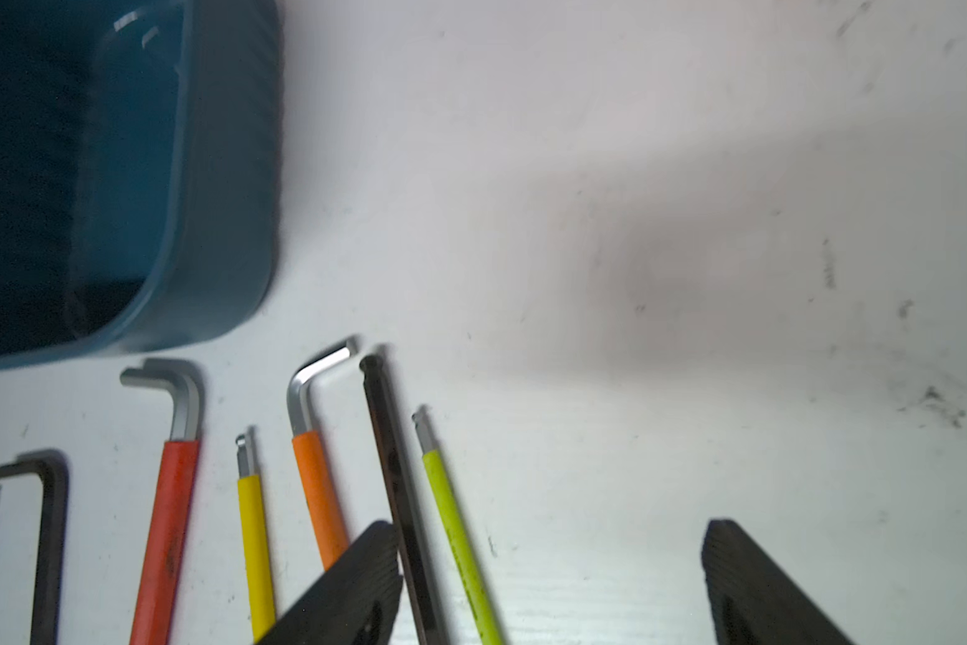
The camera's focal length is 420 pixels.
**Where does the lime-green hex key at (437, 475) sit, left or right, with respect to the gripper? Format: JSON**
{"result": "left"}

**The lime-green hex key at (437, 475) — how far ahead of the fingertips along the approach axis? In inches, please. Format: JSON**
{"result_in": 3.2}

